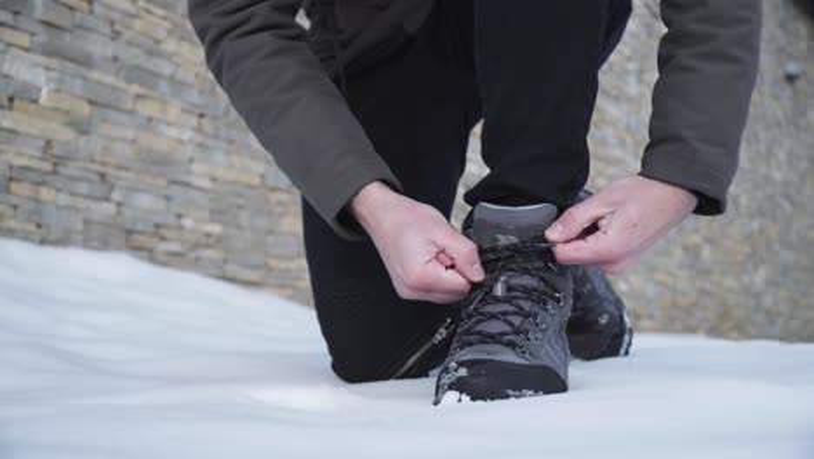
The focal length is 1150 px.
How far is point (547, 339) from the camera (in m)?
1.058
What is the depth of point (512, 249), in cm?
108.1
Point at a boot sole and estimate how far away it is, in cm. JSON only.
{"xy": [500, 381], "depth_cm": 99.2}
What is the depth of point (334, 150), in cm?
105.3
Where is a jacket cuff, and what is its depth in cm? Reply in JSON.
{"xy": [346, 193], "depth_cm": 103.5}
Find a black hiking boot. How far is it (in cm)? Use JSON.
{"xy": [512, 312], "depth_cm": 105.5}
